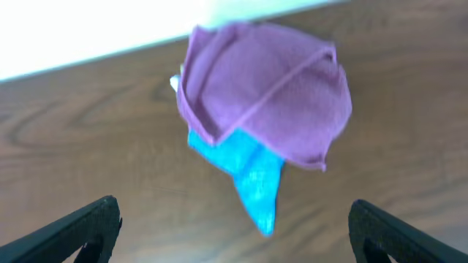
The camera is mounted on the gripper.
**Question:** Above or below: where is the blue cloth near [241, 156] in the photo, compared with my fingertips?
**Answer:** Above.

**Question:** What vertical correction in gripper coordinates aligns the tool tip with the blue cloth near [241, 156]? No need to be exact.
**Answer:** Down: 3 in.

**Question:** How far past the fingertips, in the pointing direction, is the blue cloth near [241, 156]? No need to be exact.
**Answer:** Around 6 in.

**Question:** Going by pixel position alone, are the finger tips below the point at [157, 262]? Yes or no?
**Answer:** No.

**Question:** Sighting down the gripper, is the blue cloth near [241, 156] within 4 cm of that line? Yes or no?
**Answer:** No.

